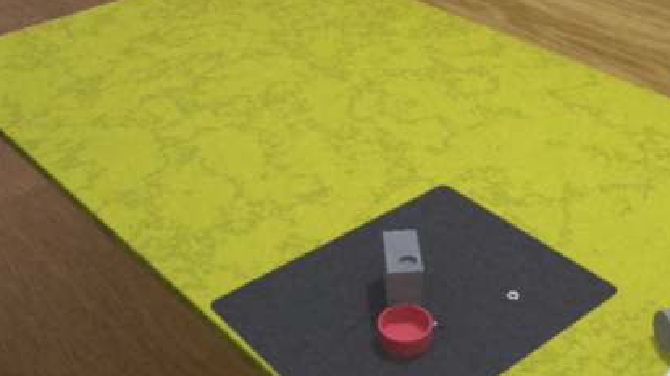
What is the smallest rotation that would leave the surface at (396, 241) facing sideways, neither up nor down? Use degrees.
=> 90
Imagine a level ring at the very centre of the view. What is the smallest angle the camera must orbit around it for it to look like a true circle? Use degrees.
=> 56
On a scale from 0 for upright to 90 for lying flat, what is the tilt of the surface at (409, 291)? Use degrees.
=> 0
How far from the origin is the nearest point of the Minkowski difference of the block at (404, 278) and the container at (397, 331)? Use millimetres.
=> 8
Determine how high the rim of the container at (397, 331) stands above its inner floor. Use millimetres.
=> 23
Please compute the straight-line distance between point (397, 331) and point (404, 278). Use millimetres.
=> 68
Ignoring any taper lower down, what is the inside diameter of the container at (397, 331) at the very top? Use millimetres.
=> 61
